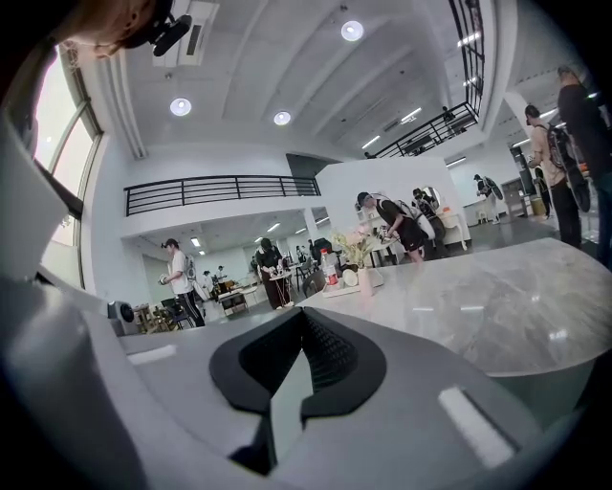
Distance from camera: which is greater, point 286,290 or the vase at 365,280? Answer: Farther: point 286,290
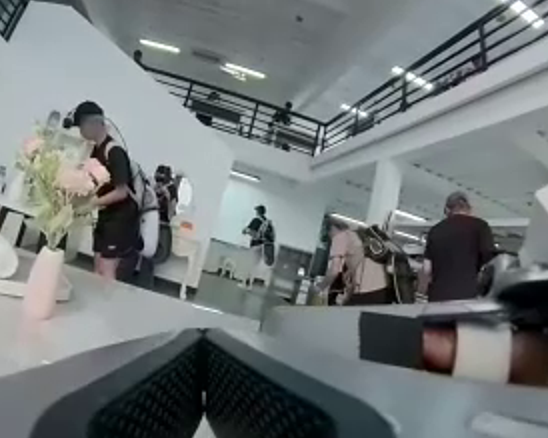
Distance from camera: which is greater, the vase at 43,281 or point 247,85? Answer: Farther: point 247,85
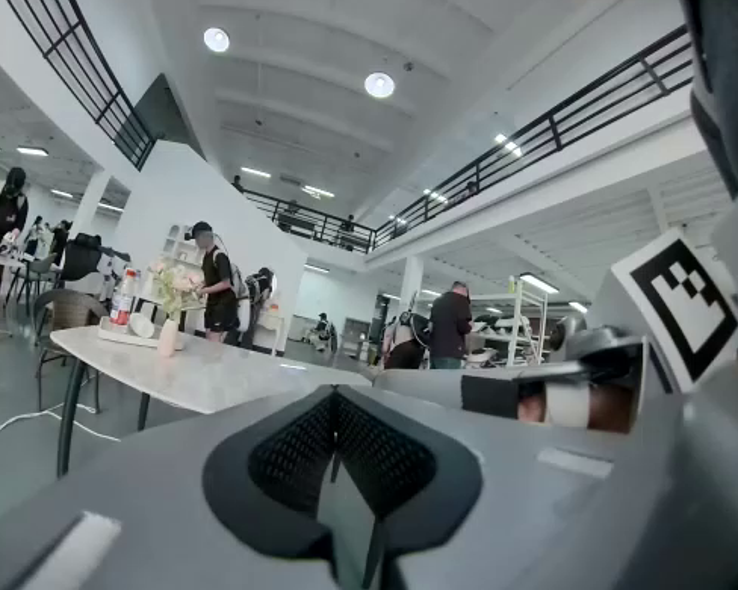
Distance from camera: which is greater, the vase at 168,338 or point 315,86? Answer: Farther: point 315,86
